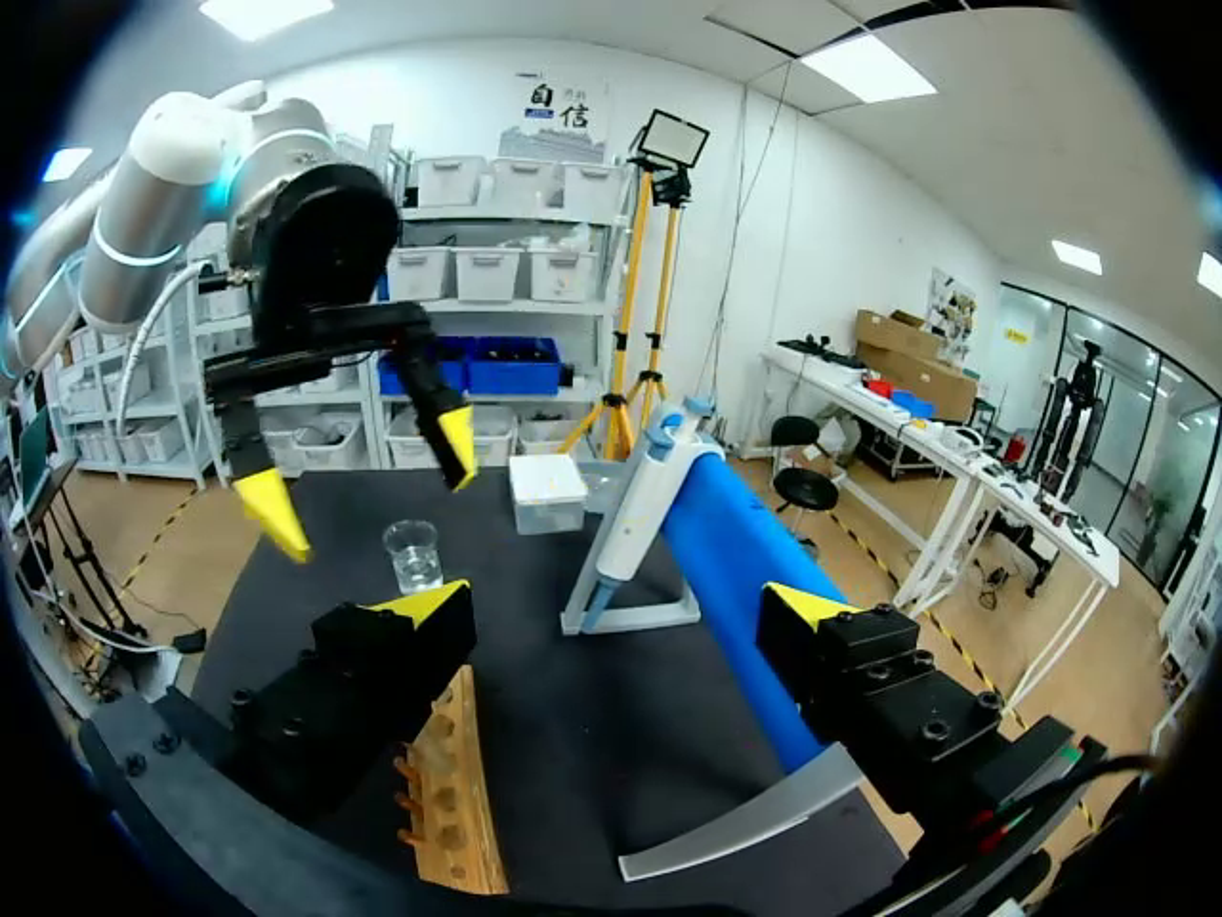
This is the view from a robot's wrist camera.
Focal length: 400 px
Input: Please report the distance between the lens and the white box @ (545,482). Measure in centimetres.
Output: approx. 59.0 cm
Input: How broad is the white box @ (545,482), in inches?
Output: approx. 4.0 in
